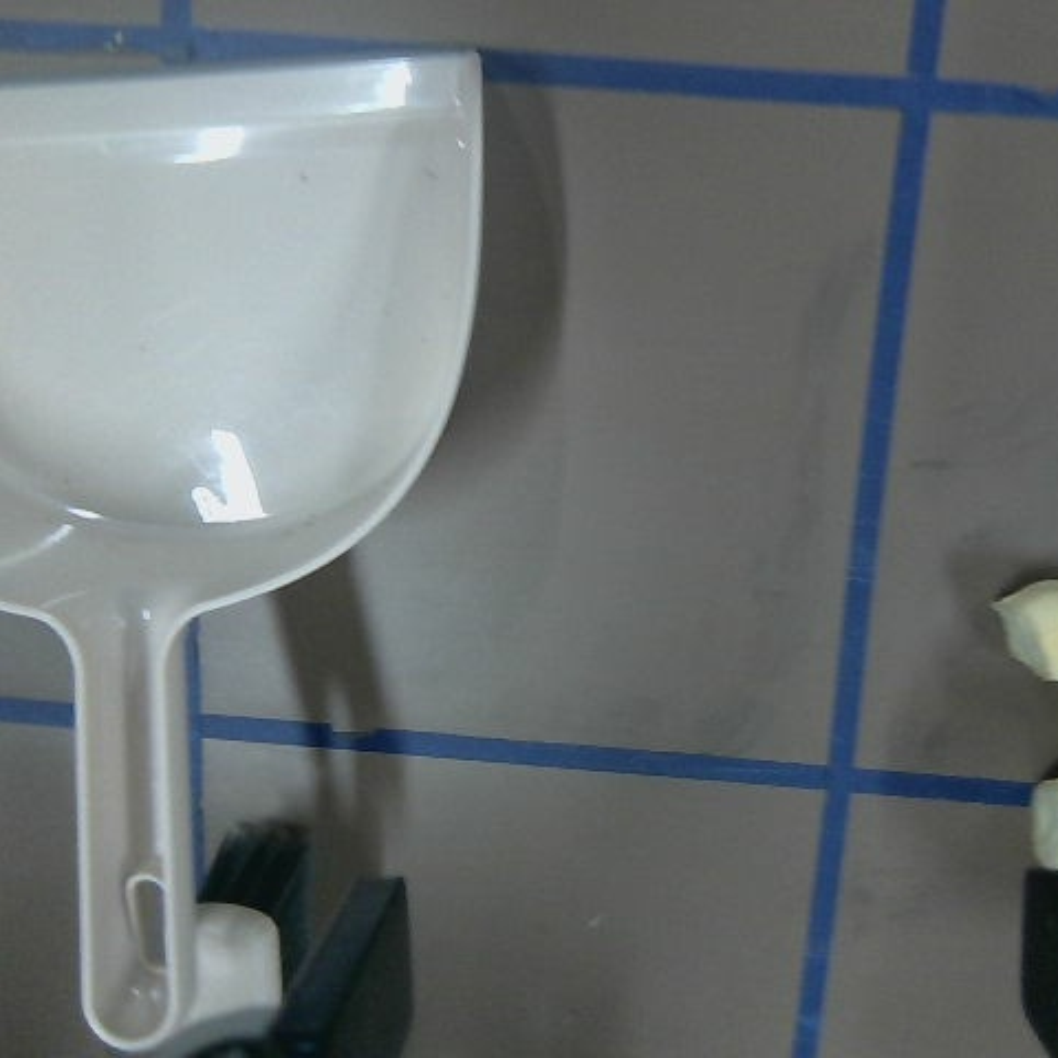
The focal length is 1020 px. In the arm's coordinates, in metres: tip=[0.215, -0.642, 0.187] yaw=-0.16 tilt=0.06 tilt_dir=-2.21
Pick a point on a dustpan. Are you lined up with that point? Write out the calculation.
Dustpan: pixel (170, 311)
Going straight down, the gripper lands at: (691, 604)
Gap right in the picture ≈ -0.172 m
Gap up in the picture ≈ 0.107 m
Picture right, in the arm's axes = (cos(yaw), sin(yaw)) = (cos(-0.16), sin(-0.16)) = (0.987, -0.159)
Picture up, in the arm's axes = (-sin(yaw), cos(yaw)) = (0.159, 0.987)
Move = gap right × picture right + gap up × picture up = -0.172 × (0.987, -0.159) + 0.107 × (0.159, 0.987) = (-0.153, 0.133) m
Goal = tip + move = (0.215, -0.642) + (-0.153, 0.133) = (0.062, -0.509) m
Distance to move = √((-0.153)² + 0.133²) = 0.203 m
Lined up (within 0.02 m)? 0.203 ≥ 0.02, so no
